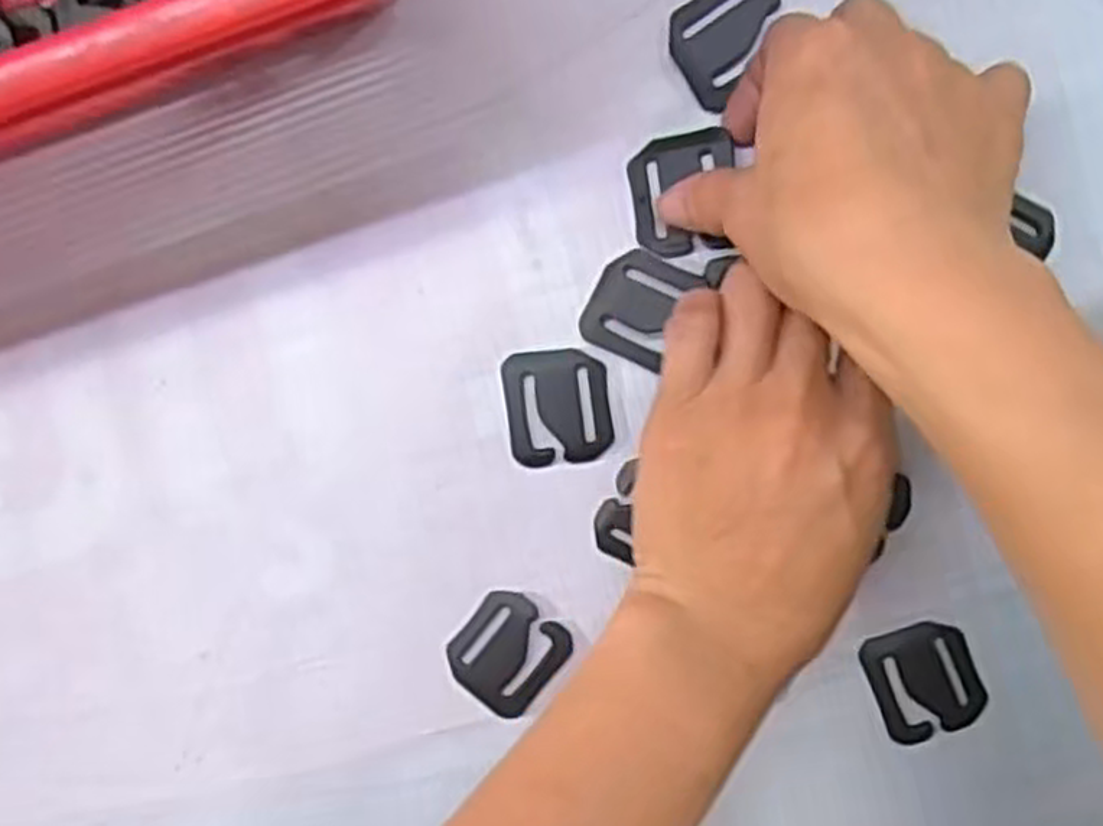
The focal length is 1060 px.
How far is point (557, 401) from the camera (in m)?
0.357
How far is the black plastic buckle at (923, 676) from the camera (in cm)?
36.0
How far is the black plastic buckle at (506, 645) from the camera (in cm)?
36.8
